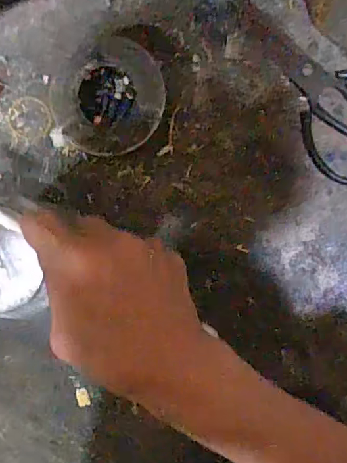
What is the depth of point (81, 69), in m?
0.433
